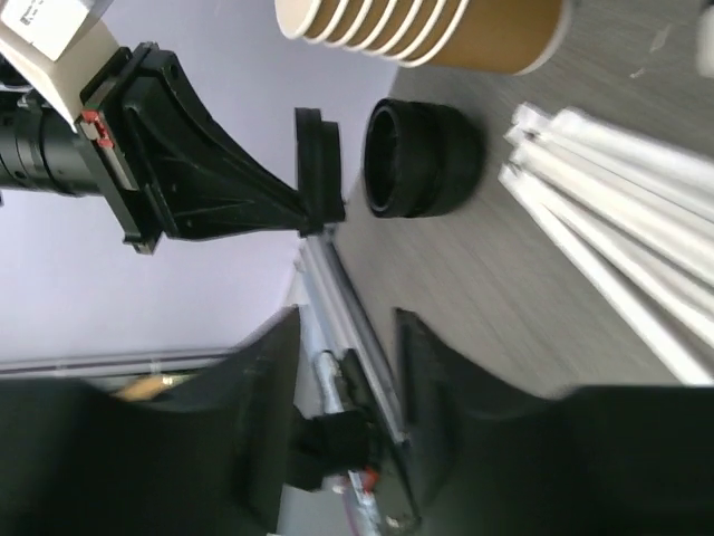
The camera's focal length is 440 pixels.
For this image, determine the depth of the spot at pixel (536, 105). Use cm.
29.1 centimeters
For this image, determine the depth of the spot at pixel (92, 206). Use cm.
52.4 centimeters
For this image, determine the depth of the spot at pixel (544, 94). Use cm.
28.5 centimeters
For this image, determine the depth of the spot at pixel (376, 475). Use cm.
45.7 centimeters
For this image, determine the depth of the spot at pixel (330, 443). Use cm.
42.9 centimeters
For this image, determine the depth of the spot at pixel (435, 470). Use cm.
7.8 centimeters
